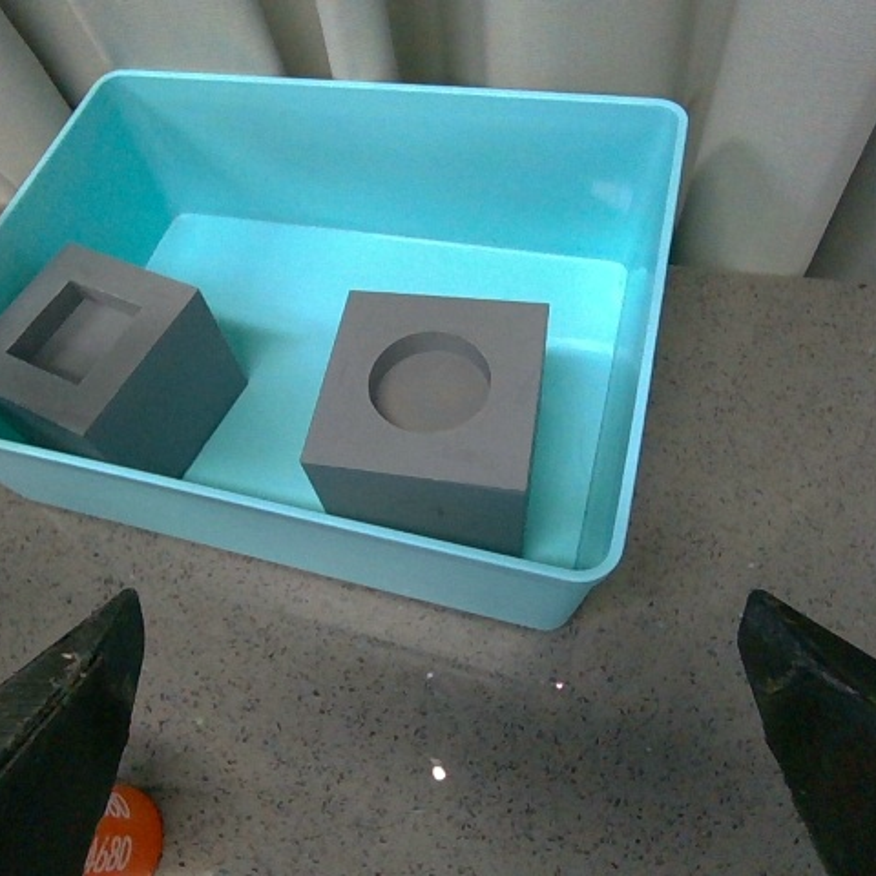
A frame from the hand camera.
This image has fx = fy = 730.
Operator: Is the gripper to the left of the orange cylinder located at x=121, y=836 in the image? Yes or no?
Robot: no
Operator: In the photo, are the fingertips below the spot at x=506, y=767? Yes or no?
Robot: no
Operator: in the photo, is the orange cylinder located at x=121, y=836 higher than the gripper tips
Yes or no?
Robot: no
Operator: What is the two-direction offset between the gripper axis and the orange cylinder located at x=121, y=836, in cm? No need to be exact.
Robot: 10 cm to the left / 20 cm down
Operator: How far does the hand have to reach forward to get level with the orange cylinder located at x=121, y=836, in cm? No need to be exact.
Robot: 9 cm
